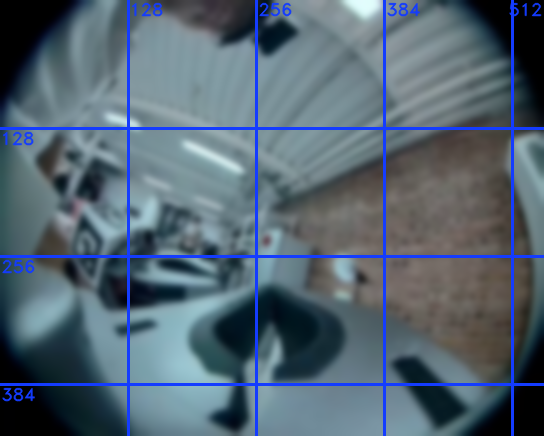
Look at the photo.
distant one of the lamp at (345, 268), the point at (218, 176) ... The point at (218, 176).
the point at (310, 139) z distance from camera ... 6 ft.
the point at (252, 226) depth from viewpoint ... 12 ft.
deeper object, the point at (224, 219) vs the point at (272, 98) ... The point at (224, 219).
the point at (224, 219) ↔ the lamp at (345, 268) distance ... 15 ft.
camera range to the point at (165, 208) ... 15 ft.
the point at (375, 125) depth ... 3 ft.
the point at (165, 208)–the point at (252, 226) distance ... 14 ft.
